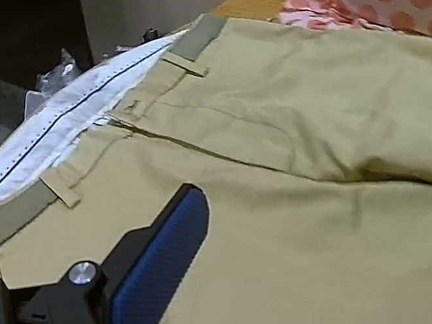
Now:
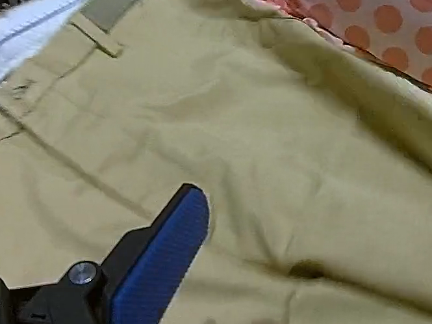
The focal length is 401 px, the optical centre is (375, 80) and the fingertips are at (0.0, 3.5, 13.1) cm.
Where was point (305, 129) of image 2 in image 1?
[360, 85]
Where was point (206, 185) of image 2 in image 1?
[284, 131]
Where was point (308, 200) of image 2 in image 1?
[368, 126]
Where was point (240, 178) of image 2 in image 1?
[311, 120]
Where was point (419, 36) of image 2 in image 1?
out of view
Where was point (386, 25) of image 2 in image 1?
[421, 2]
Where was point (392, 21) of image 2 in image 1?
out of view
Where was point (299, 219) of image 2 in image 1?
[361, 138]
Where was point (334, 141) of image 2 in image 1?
[387, 88]
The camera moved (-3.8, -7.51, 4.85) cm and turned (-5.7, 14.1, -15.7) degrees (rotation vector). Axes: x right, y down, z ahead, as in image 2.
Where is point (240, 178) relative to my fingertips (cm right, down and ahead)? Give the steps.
In image 1: (311, 120)
Lens distortion: large, but it mostly cancels out here
With the camera's turn undone = (311, 120) rotated by (5.7, -14.1, 15.7) degrees = (201, 47)
Disparity in y = 47 - 178 = -131 px
Pixels from centre = 47 - 80 = -33 px
Depth = (focal length * move down - pixels from centre * move ahead) / disparity = (401 * (-7.51) - (-33) * 4.85) / (-131) = (-3011.51 - (-160.05)) / (-131) = -2851.46 / (-131) = 21.8 cm
Right of the camera ≈ -7.8 cm
Down from the camera ≈ 5.7 cm
Offset = (right, down, depth) - fingertips = (-7.8, 5.7, 21.8) - (0.0, 3.5, 13.1) = (-7.8, 2.2, 8.7) cm
Between the fingers? no
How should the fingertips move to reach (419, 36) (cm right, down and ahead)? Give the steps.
In image 1: out of view, so can't triangulate
Depth ≈ 38.1 cm
Right of the camera ≈ 4.3 cm
Down from the camera ≈ -4.3 cm
Offset = (right, down, depth) - fingertips = (4.3, -4.3, 38.1) - (0.0, 3.5, 13.1) = (4.3, -7.8, 25.0) cm
Between the fingers? no
